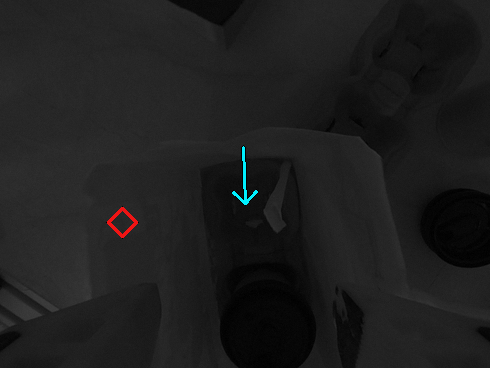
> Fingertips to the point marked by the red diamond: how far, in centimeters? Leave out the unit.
8.3
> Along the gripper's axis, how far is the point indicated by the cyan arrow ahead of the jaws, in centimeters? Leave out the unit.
26.9
